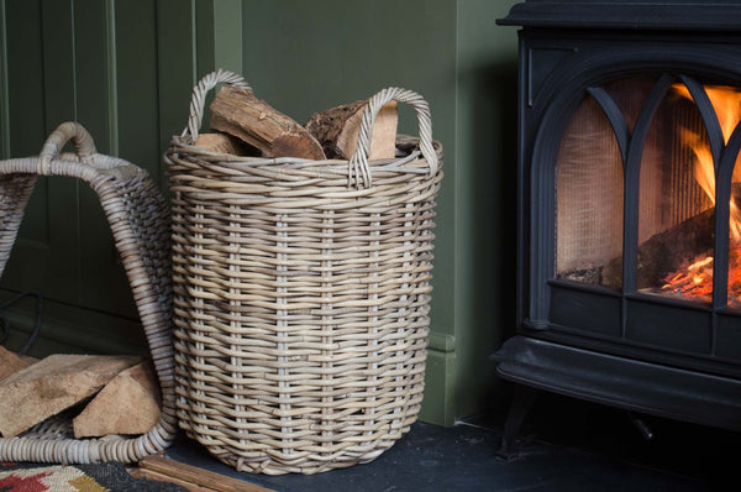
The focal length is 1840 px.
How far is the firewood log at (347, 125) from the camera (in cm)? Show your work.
Edge pixels: (304, 127), (398, 125)
True size ≈ 14.5 cm
Size in pixels = sqrt((398 - 304)^2 + (127 - 125)^2) = 94 px
Depth = focal length * true size / size in pixels = 1840 * 14.5 / 94 = 283.8 cm
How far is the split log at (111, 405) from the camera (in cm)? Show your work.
Edge pixels: (72, 420), (159, 419)
True size ≈ 14.1 cm
Size in pixels = sqrt((159 - 72)^2 + (420 - 419)^2) = 87 px
Depth = focal length * true size / size in pixels = 1840 * 14.1 / 87 = 298.2 cm
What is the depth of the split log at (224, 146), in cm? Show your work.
Edge pixels: (194, 141), (254, 151)
True size ≈ 9.4 cm
Size in pixels = sqrt((254 - 194)^2 + (151 - 141)^2) = 61 px
Depth = focal length * true size / size in pixels = 1840 * 9.4 / 61 = 283.5 cm
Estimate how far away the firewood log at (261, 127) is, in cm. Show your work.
Edge pixels: (212, 101), (326, 156)
True size ≈ 19.3 cm
Size in pixels = sqrt((326 - 212)^2 + (156 - 101)^2) = 127 px
Depth = focal length * true size / size in pixels = 1840 * 19.3 / 127 = 279.6 cm
